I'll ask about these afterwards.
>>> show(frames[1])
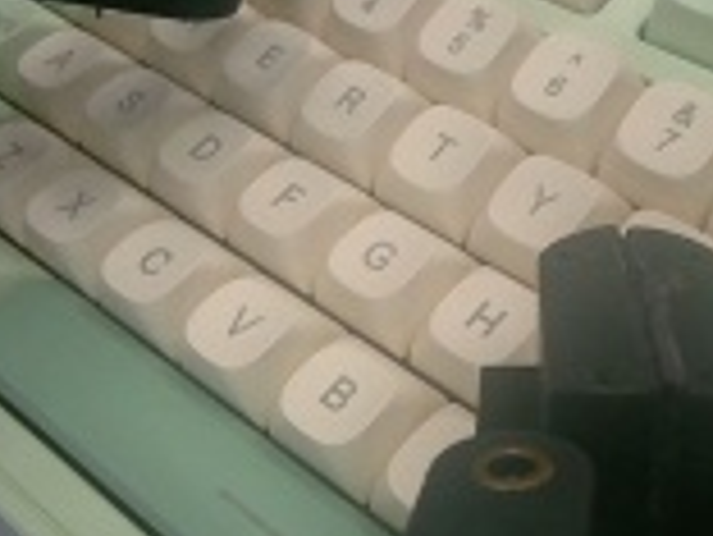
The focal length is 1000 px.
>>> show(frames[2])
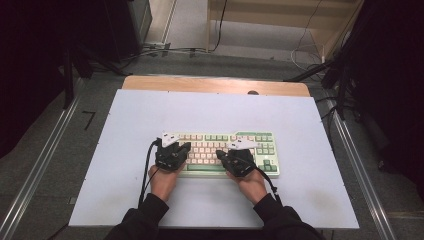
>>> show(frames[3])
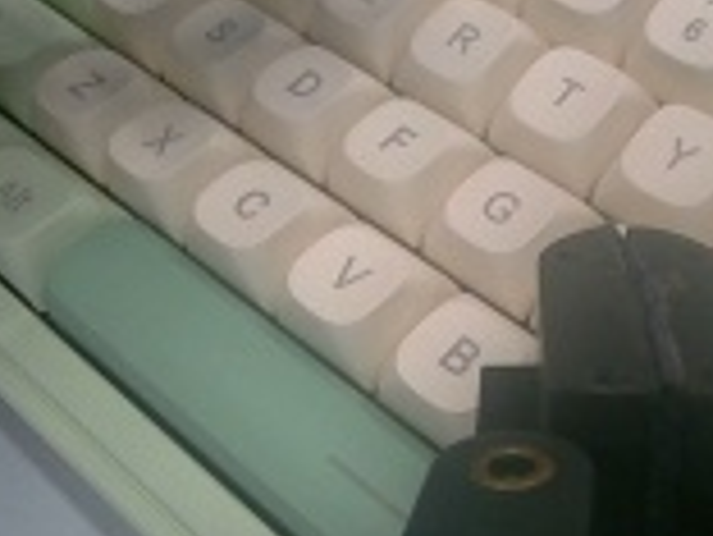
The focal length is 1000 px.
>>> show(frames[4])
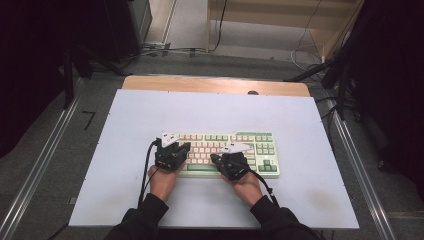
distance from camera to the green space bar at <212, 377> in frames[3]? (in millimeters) About 128 mm.
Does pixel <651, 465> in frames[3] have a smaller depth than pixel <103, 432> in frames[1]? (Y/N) Y.
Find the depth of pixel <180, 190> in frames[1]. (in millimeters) About 161 mm.
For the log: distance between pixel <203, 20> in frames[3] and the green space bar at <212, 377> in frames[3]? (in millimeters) About 61 mm.
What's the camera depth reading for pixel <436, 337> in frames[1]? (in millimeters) About 131 mm.
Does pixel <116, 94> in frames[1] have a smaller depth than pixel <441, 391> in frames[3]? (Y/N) N.
